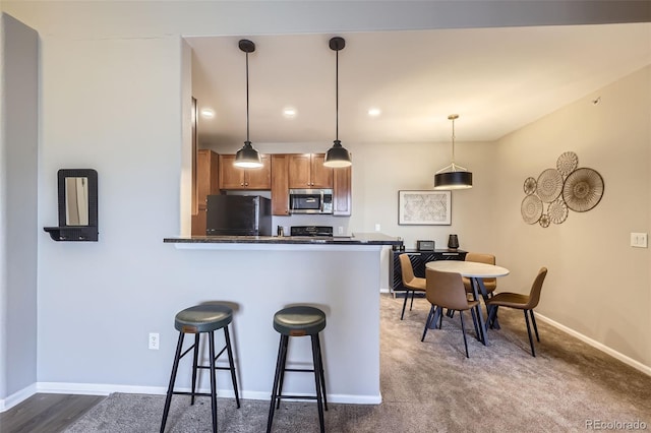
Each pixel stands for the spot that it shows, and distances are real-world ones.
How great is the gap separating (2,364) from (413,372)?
9.49ft

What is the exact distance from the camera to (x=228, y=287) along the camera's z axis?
180 centimetres

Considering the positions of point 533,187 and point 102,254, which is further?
point 533,187

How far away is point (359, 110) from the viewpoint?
9.93 feet

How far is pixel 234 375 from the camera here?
1.67 m

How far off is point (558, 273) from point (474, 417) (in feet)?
7.56

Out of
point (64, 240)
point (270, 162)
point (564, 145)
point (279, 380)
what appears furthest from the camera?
point (270, 162)

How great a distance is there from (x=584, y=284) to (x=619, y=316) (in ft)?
1.33

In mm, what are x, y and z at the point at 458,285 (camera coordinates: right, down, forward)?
(1252, 647, 2426)

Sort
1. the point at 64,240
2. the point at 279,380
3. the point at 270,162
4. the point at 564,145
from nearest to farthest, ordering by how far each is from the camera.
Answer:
the point at 279,380 → the point at 64,240 → the point at 564,145 → the point at 270,162

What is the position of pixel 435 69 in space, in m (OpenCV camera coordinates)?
(0.95, -1.27, 2.22)

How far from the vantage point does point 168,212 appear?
6.01ft

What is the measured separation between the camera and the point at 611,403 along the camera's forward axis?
179cm

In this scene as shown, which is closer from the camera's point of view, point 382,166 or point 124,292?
point 124,292

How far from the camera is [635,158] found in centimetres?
226

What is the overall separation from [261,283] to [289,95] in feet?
6.37

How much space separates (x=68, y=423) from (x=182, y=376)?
0.63 metres

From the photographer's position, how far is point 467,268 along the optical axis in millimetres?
2742

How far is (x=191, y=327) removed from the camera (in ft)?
4.82

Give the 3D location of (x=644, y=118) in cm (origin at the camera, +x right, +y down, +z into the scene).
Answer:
(272, -84, 219)

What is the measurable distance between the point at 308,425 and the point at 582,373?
2.29 meters

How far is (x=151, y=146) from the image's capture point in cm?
184
